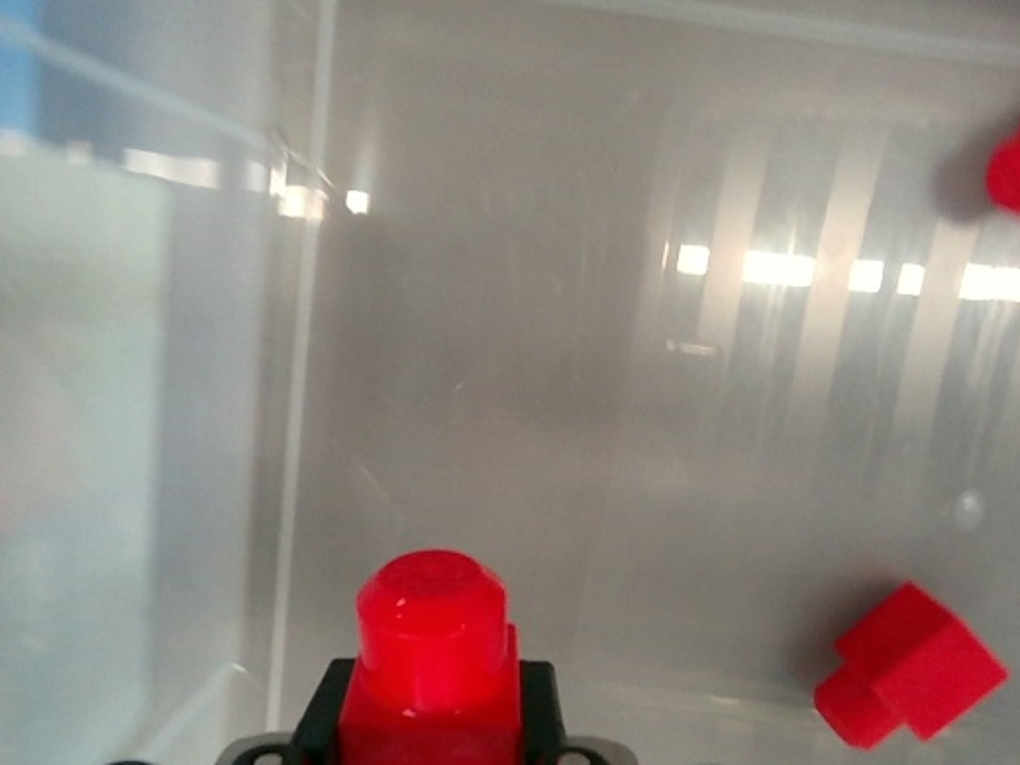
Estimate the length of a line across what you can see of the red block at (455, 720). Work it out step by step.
Real size ≈ 3.0 cm
Edge pixels: (340, 720), (520, 720)
Size in pixels = 520 - 340 = 180 px
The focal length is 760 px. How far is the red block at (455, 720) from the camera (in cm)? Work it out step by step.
Depth = focal length × real size / size in pixels = 760 × 3.0 / 180 = 12.7 cm
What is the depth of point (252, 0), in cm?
23.9
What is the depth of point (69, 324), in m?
0.26
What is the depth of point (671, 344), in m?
0.26
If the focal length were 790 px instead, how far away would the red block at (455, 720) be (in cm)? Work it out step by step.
Depth = focal length × real size / size in pixels = 790 × 3.0 / 180 = 13.2 cm
